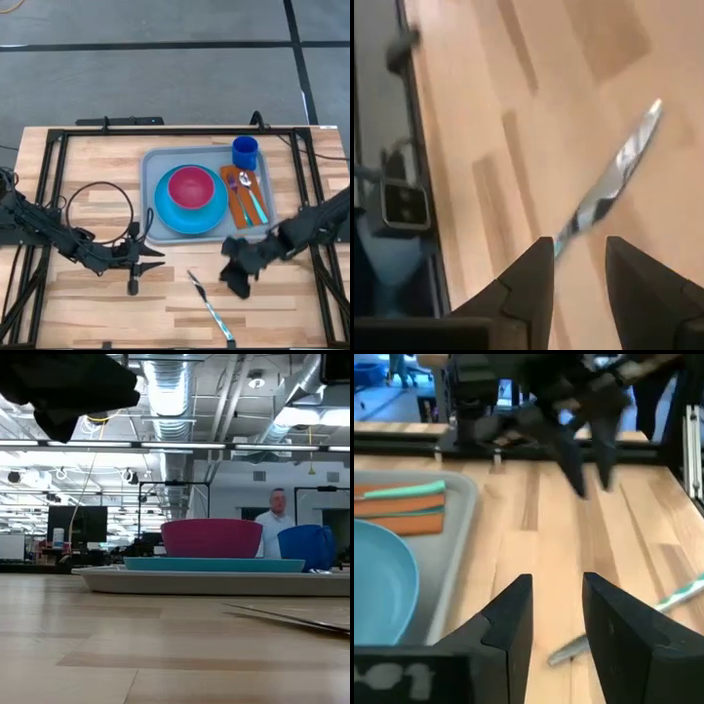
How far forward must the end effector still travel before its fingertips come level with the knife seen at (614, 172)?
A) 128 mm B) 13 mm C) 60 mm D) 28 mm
A)
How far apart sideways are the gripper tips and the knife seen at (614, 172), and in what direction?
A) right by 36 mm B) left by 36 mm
A)
